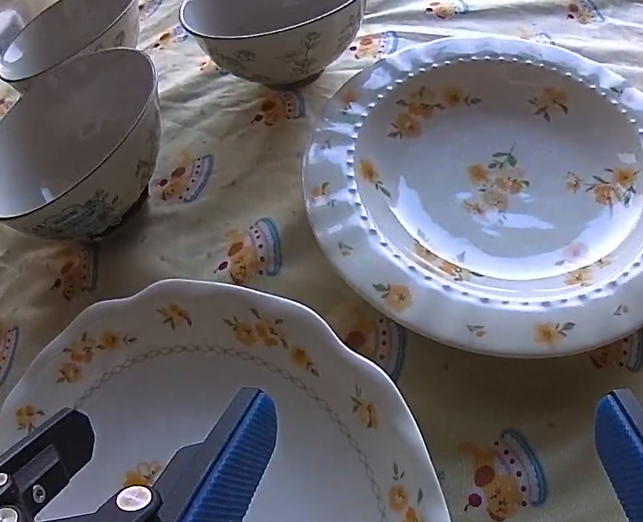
- depth check: the beaded flowered plate @ [505, 188] vs the scalloped flowered plate @ [317, 520], which is farther
= beaded flowered plate
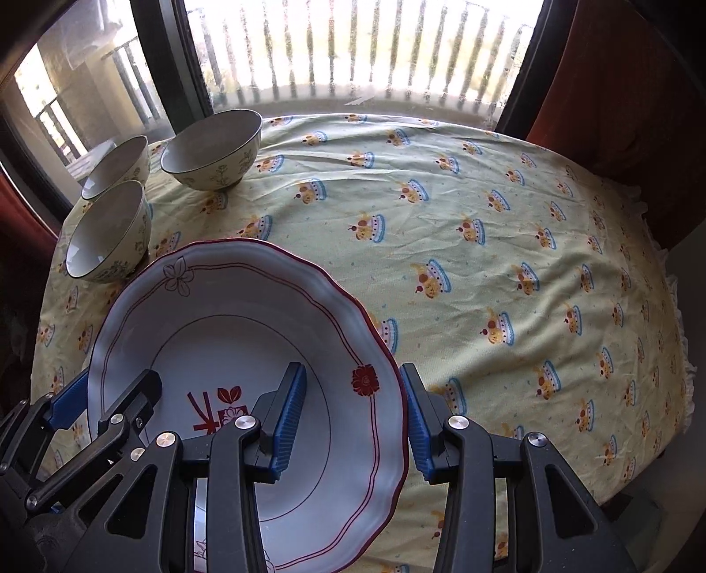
- depth check: the yellow printed cloth @ [484, 265] vs the surface at [162, 286], which is farther
= yellow printed cloth @ [484, 265]
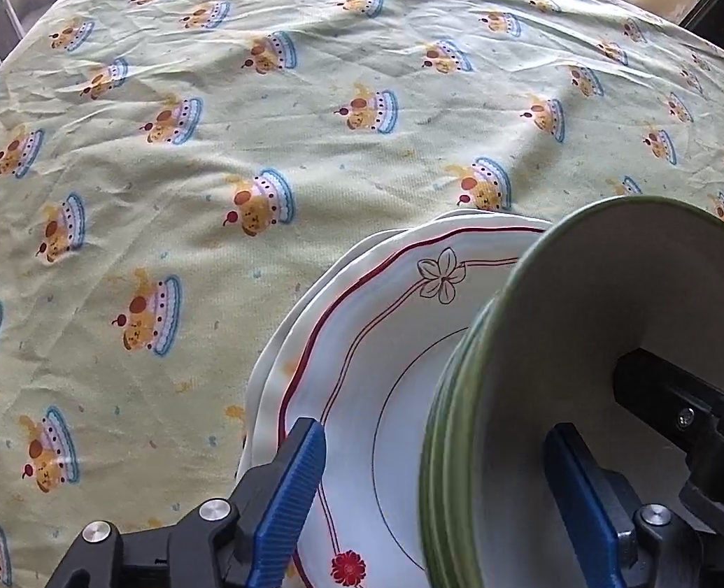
- depth check: the nested green-rimmed bowls @ [630, 441] vs the surface at [648, 113], which is farther
= surface at [648, 113]
